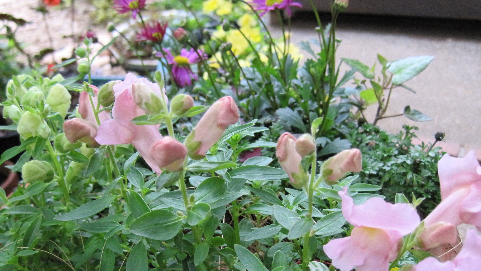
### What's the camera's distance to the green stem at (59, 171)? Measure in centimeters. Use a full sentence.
Looking through the camera, the green stem at (59, 171) is about 27.2 cm away.

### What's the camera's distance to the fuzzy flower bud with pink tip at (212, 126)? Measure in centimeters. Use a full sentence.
Looking through the camera, the fuzzy flower bud with pink tip at (212, 126) is about 21.7 cm away.

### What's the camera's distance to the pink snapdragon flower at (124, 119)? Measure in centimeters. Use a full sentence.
Looking through the camera, the pink snapdragon flower at (124, 119) is about 21.9 cm away.

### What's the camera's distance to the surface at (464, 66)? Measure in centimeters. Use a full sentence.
Looking through the camera, the surface at (464, 66) is about 54.9 cm away.

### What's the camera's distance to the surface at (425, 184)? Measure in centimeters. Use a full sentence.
Looking through the camera, the surface at (425, 184) is about 32.9 cm away.

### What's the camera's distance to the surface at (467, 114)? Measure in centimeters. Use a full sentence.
Looking through the camera, the surface at (467, 114) is about 47.4 cm away.

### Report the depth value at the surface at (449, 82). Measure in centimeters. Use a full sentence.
The distance between the lens and the surface at (449, 82) is 52.5 cm.

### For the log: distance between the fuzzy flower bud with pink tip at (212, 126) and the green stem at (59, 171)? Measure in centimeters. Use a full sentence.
Measured in 3D, the distance from the fuzzy flower bud with pink tip at (212, 126) to the green stem at (59, 171) is 9.2 cm.

